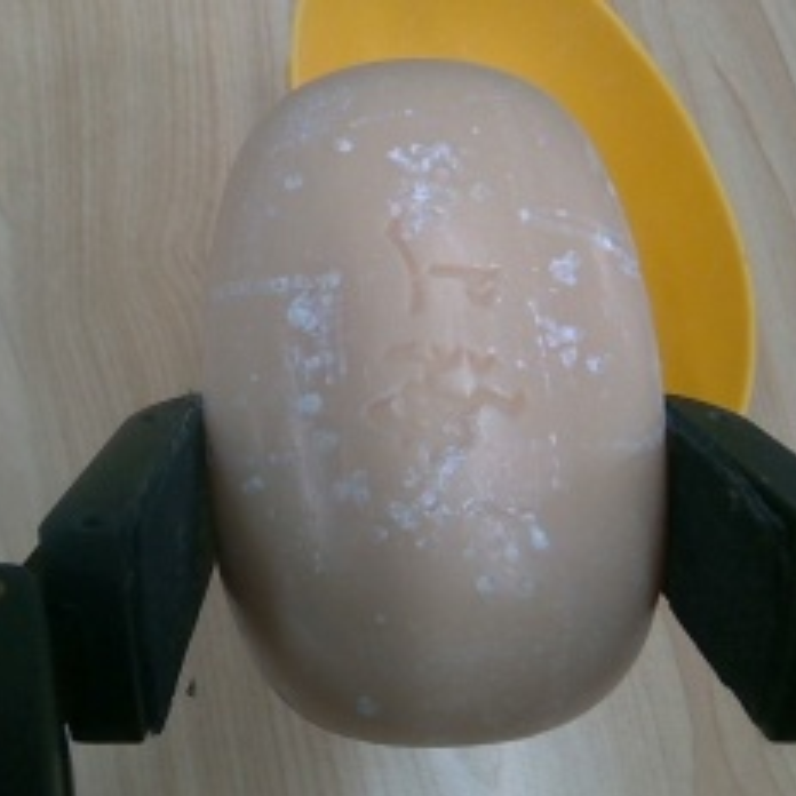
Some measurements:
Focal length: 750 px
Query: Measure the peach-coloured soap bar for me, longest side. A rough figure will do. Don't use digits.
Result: seventy-seven millimetres
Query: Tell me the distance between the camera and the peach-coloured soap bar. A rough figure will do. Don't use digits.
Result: seventy-four millimetres
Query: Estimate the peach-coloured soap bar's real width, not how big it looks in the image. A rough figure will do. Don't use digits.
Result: fifty-one millimetres
